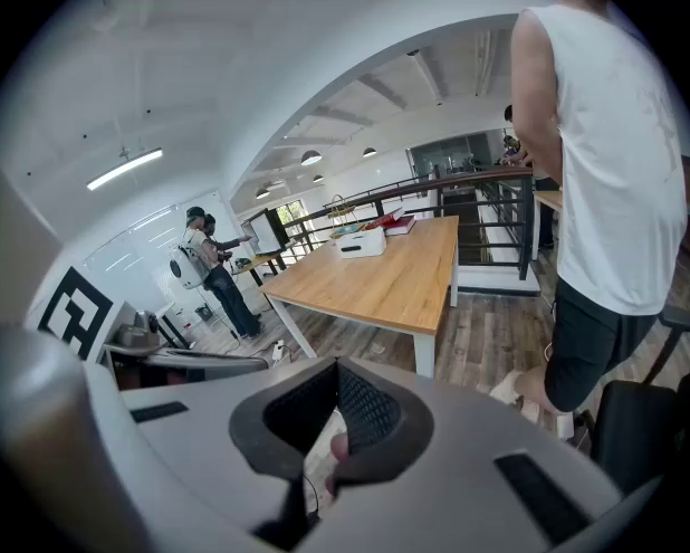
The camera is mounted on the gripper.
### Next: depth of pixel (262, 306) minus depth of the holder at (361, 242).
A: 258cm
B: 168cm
B

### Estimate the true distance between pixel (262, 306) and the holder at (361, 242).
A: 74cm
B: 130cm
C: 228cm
C

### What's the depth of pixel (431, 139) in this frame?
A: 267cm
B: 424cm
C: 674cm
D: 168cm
B

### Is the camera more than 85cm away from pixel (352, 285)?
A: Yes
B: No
B

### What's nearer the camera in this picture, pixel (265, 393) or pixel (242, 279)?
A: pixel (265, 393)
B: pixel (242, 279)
A

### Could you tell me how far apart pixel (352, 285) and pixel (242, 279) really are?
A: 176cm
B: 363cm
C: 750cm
B

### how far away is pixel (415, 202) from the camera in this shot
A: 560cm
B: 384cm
A

